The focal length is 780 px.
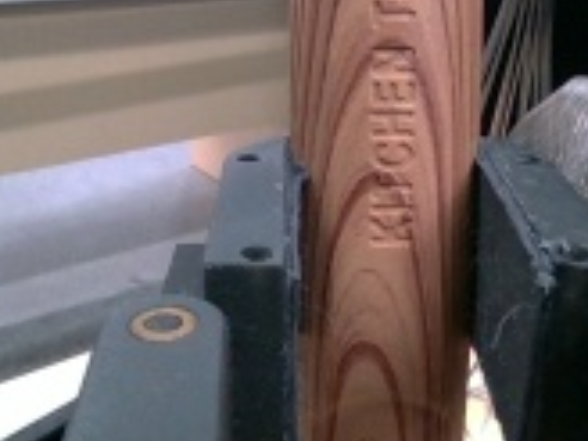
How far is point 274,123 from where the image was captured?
2.011 m

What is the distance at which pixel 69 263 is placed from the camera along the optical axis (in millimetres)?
1926

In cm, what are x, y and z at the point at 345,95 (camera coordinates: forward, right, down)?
(8.4, 0.6, -1.4)

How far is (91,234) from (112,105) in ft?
1.631

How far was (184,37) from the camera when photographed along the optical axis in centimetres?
173.4

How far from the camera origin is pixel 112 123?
1706mm

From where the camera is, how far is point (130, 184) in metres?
2.358

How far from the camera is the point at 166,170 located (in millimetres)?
2468

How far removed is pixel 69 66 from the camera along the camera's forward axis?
5.210ft

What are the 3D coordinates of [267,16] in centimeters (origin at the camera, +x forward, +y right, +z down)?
(185.8, -6.4, -49.2)

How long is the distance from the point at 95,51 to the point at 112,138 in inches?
7.93

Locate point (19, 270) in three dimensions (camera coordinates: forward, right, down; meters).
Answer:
(1.878, -0.657, 0.119)

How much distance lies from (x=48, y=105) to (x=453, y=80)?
160.8 cm

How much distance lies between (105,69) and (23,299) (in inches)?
21.96

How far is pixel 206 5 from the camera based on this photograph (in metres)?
1.736

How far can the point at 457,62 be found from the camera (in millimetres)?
84
